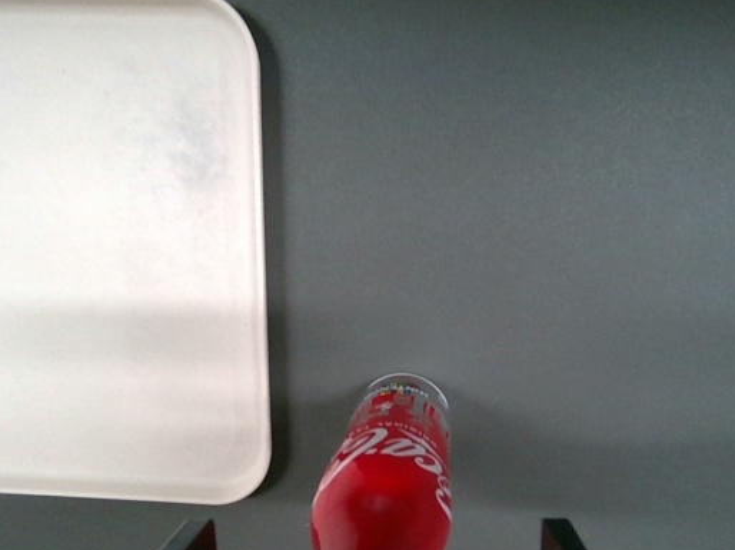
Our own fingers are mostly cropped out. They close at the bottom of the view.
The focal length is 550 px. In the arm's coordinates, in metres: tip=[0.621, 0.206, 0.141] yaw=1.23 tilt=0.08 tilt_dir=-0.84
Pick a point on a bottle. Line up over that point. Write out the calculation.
Bottle: pixel (388, 513)
Going straight down, the gripper lands at: (382, 480)
Gap right in the image ≈ 0.003 m
Gap up in the image ≈ -0.005 m
Image right, in the arm's axes = (cos(yaw), sin(yaw)) = (cos(1.23), sin(1.23)) = (0.334, 0.942)
Image up, in the arm's axes = (-sin(yaw), cos(yaw)) = (-0.942, 0.334)
Move = gap right × image right + gap up × image up = 0.003 × (0.334, 0.942) + (-0.005) × (-0.942, 0.334) = (0.006, 0.001) m
Target = tip + move = (0.621, 0.206) + (0.006, 0.001) = (0.627, 0.207) m
Distance to move = √(0.006² + 0.001²) = 0.006 m
Lined up to begin with (within 0.02 m)? 0.006 < 0.02, so yes
